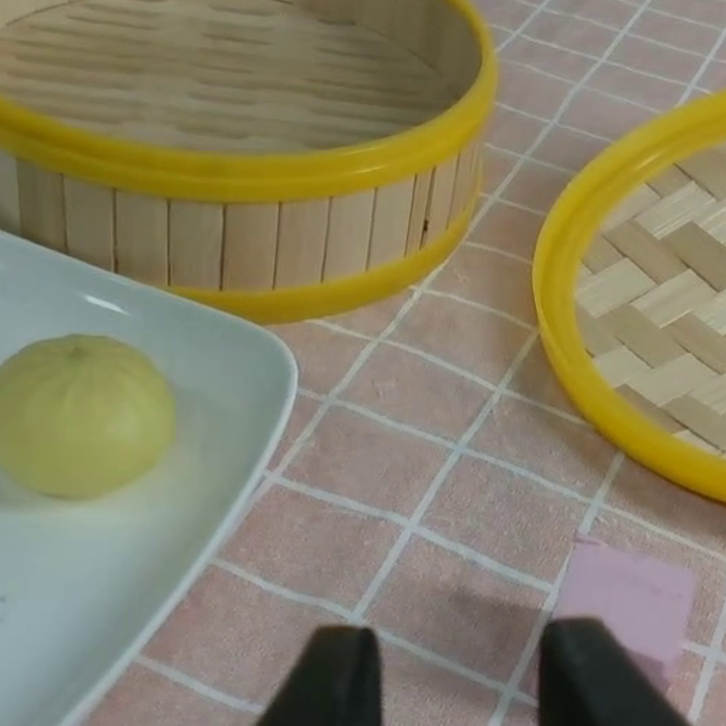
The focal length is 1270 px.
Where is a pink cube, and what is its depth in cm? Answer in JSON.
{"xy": [632, 591], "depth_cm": 34.2}
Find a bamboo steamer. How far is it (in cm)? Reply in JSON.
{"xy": [213, 73], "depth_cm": 55.2}
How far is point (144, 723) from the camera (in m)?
0.334
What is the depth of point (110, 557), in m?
0.368
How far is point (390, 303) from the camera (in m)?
0.485
